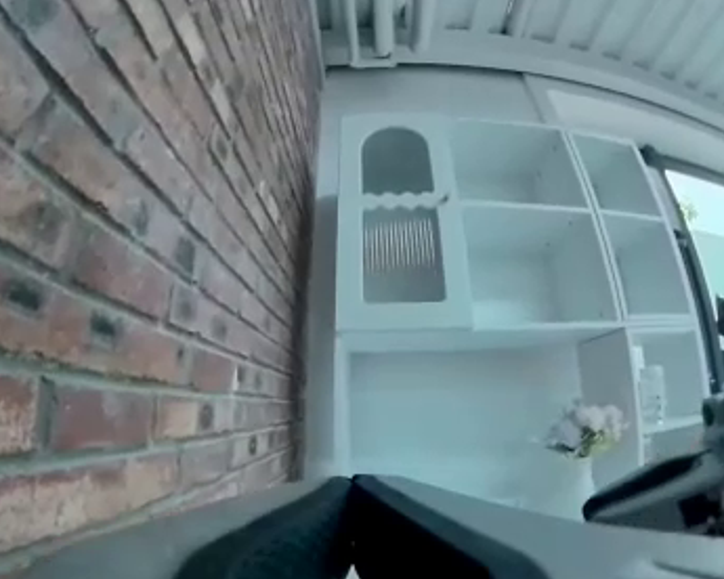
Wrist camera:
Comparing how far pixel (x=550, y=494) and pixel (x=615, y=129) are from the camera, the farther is pixel (x=615, y=129).
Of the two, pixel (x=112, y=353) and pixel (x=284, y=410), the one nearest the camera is pixel (x=112, y=353).
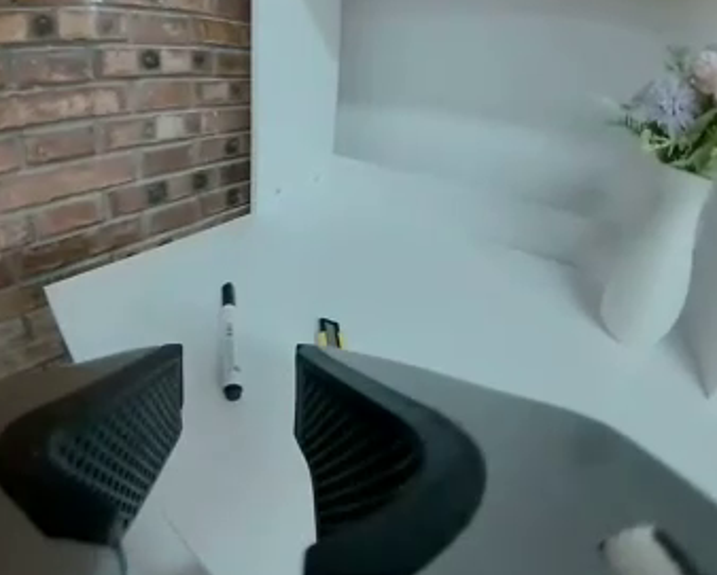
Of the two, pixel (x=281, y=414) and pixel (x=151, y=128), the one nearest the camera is pixel (x=281, y=414).
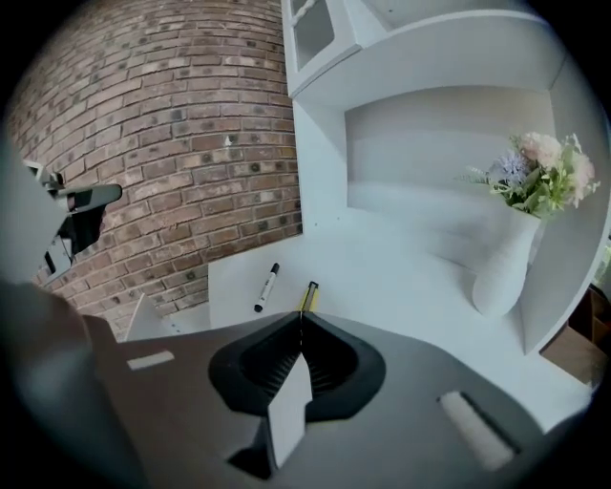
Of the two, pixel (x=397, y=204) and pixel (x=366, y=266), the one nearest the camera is pixel (x=366, y=266).
